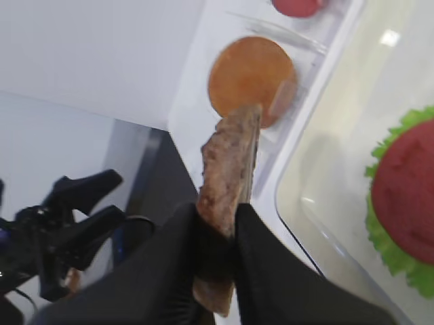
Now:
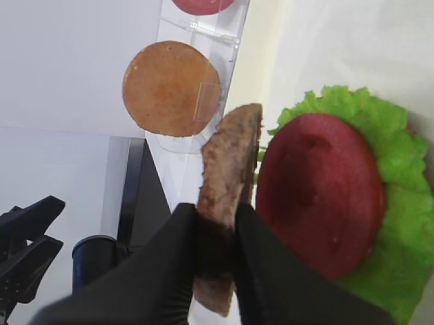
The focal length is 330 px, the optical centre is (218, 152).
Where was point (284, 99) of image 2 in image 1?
[387, 104]
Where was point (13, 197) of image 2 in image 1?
[8, 172]
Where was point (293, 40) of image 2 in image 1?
[404, 52]
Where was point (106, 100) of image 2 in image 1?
[137, 87]
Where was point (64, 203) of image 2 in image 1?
[121, 178]
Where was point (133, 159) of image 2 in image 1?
[150, 149]
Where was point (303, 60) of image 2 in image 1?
[417, 71]
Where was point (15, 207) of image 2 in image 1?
[65, 177]
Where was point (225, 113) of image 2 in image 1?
[315, 110]
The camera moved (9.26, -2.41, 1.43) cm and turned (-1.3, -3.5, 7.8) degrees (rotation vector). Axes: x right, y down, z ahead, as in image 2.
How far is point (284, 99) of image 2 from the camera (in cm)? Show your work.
Match in image 1: (387, 104)
Lens distortion: small
Corrected for the turn = (387, 104) rotated by (1.3, 3.5, -7.8) degrees = (405, 70)
Parallax in x = 405 - 284 = 121 px
Pixels from centre = 405 - 218 = 187 px
Depth = (focal length · move right - pixels from centre · move ahead) / parallax = (330 · 9.26 - 187 · 1.43) / 121 = (3055.8 - 267.41) / 121 = 2788.39 / 121 = 23.0 cm
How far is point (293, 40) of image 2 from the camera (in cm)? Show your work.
Match in image 1: (404, 52)
Lens distortion: small
Corrected for the turn = (404, 52) rotated by (1.3, 3.5, -7.8) degrees = (416, 13)
Parallax in x = 416 - 293 = 123 px
Pixels from centre = 416 - 218 = 198 px
Depth = (focal length · move right - pixels from centre · move ahead) / parallax = (330 · 9.26 - 198 · 1.43) / 123 = (3055.8 - 283.14) / 123 = 2772.66 / 123 = 22.5 cm
